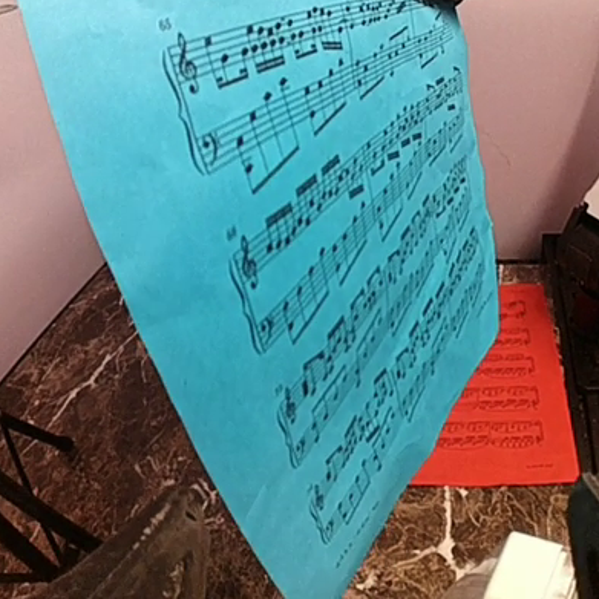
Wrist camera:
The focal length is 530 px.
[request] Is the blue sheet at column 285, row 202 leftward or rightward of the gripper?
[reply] Left.
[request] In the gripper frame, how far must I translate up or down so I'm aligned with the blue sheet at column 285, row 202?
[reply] Up 4.7 centimeters.
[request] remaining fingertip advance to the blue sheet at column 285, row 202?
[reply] 4.3 centimeters.
